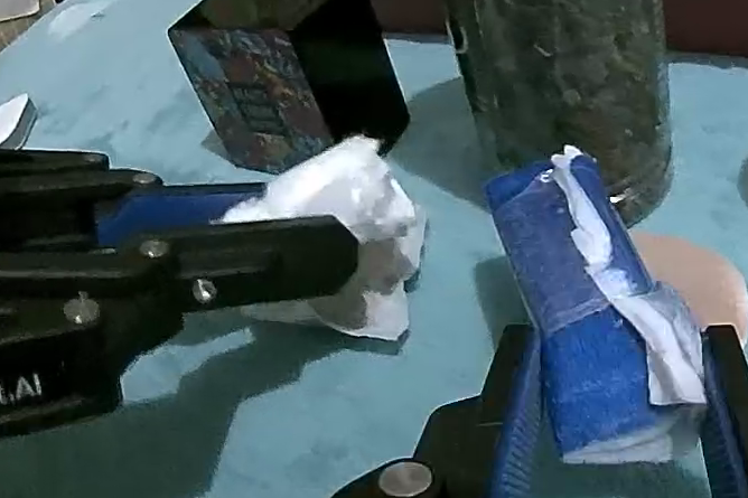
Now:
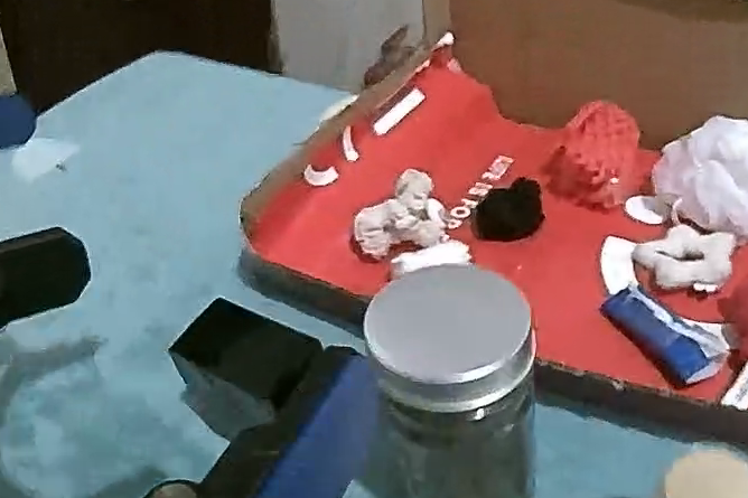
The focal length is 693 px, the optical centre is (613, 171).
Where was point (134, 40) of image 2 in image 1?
out of view
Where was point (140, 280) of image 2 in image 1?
[171, 64]
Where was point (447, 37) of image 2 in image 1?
out of view
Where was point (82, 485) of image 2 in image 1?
hidden
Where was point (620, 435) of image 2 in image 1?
out of view
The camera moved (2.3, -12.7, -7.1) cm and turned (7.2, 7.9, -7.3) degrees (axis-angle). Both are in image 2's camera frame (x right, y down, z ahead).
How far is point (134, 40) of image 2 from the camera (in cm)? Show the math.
Match in image 1: out of view, so can't triangulate
Depth by eye ≈ 125.3 cm
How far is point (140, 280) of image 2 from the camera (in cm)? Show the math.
Match in image 1: (171, 64)
Lens distortion: too large to triangulate
Depth by eye ≈ 37.4 cm
